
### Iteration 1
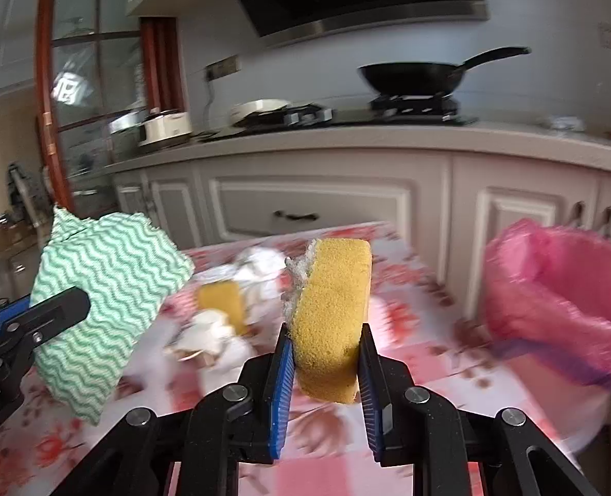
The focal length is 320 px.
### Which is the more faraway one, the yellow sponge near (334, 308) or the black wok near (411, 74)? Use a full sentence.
Between the black wok near (411, 74) and the yellow sponge near (334, 308), the one that lies farther from the camera is the black wok.

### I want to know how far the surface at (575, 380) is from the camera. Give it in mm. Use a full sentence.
The surface at (575, 380) has a depth from the camera of 207 mm.

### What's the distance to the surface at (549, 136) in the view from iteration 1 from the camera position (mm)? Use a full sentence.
The scene depth at the surface at (549, 136) in the view from iteration 1 is 397 mm.


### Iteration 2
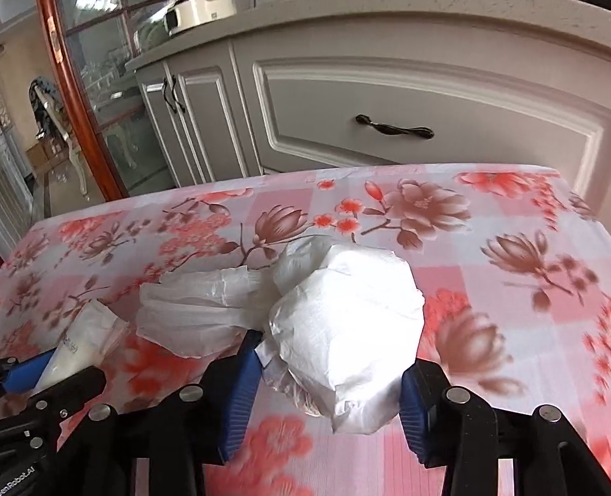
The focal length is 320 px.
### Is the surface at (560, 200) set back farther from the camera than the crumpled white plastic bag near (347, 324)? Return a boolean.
true

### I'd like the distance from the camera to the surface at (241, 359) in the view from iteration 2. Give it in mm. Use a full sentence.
The surface at (241, 359) in the view from iteration 2 appears at a camera distance of 92 mm.

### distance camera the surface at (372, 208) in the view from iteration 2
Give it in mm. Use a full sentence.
The estimated depth of the surface at (372, 208) in the view from iteration 2 from the camera is 266 mm.

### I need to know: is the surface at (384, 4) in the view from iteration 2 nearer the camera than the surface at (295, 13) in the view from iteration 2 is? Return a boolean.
true

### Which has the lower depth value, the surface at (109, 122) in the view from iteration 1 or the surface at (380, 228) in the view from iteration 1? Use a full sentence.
Of the surface at (109, 122) in the view from iteration 1 and the surface at (380, 228) in the view from iteration 1, the camera is closer to the surface at (380, 228) in the view from iteration 1.

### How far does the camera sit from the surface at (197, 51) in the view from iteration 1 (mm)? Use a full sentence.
The depth of the surface at (197, 51) in the view from iteration 1 is 1485 mm.

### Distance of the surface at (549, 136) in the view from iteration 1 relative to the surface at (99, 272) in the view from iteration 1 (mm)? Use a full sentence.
Going straight from the surface at (99, 272) in the view from iteration 1 to the surface at (549, 136) in the view from iteration 1 covers 618 mm.

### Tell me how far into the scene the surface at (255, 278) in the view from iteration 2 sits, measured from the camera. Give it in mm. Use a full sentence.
The camera's distance to the surface at (255, 278) in the view from iteration 2 comes out to 126 mm.

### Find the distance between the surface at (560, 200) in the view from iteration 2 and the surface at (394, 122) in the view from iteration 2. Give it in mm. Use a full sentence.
The estimated distance from the surface at (394, 122) in the view from iteration 2 to the surface at (560, 200) in the view from iteration 2 is 262 mm.

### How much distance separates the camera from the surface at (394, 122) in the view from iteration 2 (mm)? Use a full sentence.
The camera is separated from the surface at (394, 122) in the view from iteration 2 by 424 mm.

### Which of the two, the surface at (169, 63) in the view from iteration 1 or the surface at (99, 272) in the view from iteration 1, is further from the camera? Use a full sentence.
Between the surface at (169, 63) in the view from iteration 1 and the surface at (99, 272) in the view from iteration 1, the more distant from the lens is the surface at (169, 63) in the view from iteration 1.

